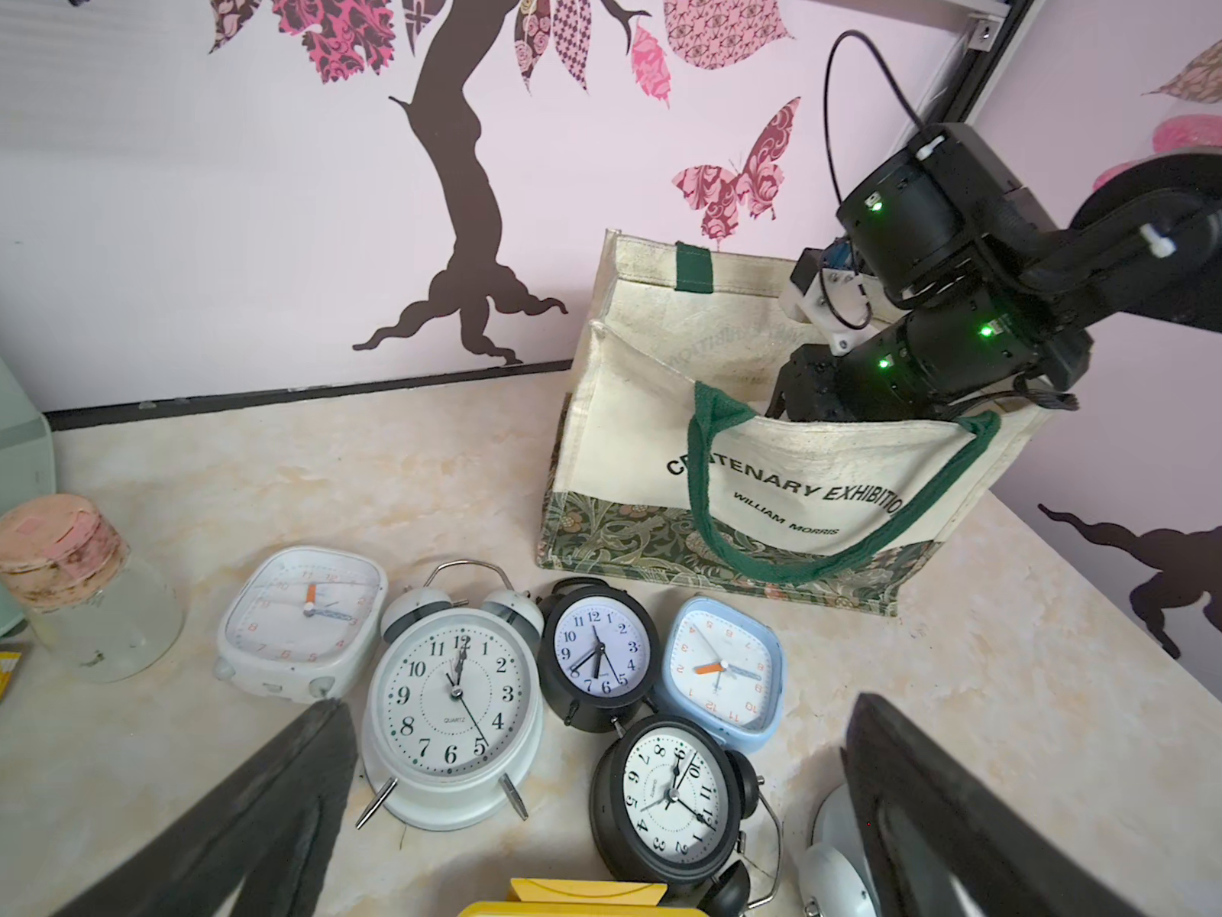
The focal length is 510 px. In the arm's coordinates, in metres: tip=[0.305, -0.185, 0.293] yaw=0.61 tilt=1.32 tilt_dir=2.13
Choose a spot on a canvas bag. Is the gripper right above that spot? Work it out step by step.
Canvas bag: at (803, 477)
Where the gripper would land: below the image
Error right in the image ≈ 0.156 m
Error up in the image ≈ 0.188 m
Image right, in the arm's axes = (cos(yaw), sin(yaw)) = (cos(0.61), sin(0.61)) = (0.820, 0.573)
Image up, in the arm's axes = (-sin(yaw), cos(yaw)) = (-0.573, 0.820)
Move = error right × image right + error up × image up = 0.156 × (0.820, 0.573) + 0.188 × (-0.573, 0.820) = (0.020, 0.244) m
New position = tip + move = (0.305, -0.185) + (0.020, 0.244) = (0.325, 0.059) m
Length of the move = √(0.020² + 0.244²) = 0.245 m
Lined up (within 0.02 m)? 0.245 ≥ 0.02, so no
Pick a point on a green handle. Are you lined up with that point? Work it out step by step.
Green handle: at (700, 473)
Where the gripper would land: below the image
Error right in the image ≈ 0.089 m
Error up in the image ≈ 0.183 m
Image right, in the arm's axes = (cos(yaw), sin(yaw)) = (cos(0.61), sin(0.61)) = (0.820, 0.573)
Image up, in the arm's axes = (-sin(yaw), cos(yaw)) = (-0.573, 0.820)
Move = error right × image right + error up × image up = 0.089 × (0.820, 0.573) + 0.183 × (-0.573, 0.820) = (-0.032, 0.201) m
New position = tip + move = (0.305, -0.185) + (-0.032, 0.201) = (0.273, 0.016) m
Length of the move = √((-0.032)² + 0.201²) = 0.204 m
Lined up (within 0.02 m)? 0.204 ≥ 0.02, so no
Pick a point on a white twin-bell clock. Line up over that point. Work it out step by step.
White twin-bell clock: at (455, 708)
Where the gripper would land: below the image
Error right in the image ≈ -0.041 m
Error up in the image ≈ 0.096 m
Image right, in the arm's axes = (cos(yaw), sin(yaw)) = (cos(0.61), sin(0.61)) = (0.820, 0.573)
Image up, in the arm's axes = (-sin(yaw), cos(yaw)) = (-0.573, 0.820)
Move = error right × image right + error up × image up = -0.041 × (0.820, 0.573) + 0.096 × (-0.573, 0.820) = (-0.089, 0.055) m
New position = tip + move = (0.305, -0.185) + (-0.089, 0.055) = (0.216, -0.130) m
Length of the move = √((-0.089)² + 0.055²) = 0.105 m
Lined up before moving (within 0.02 m)? 0.105 ≥ 0.02, so no
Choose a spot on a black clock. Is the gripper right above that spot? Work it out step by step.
Black clock: at (673, 795)
Where the gripper would land: below the image
Error right in the image ≈ 0.096 m
Error up in the image ≈ 0.060 m
Image right, in the arm's axes = (cos(yaw), sin(yaw)) = (cos(0.61), sin(0.61)) = (0.820, 0.573)
Image up, in the arm's axes = (-sin(yaw), cos(yaw)) = (-0.573, 0.820)
Move = error right × image right + error up × image up = 0.096 × (0.820, 0.573) + 0.060 × (-0.573, 0.820) = (0.044, 0.104) m
New position = tip + move = (0.305, -0.185) + (0.044, 0.104) = (0.349, -0.081) m
Length of the move = √(0.044² + 0.104²) = 0.113 m
Lined up (within 0.02 m)? 0.113 ≥ 0.02, so no
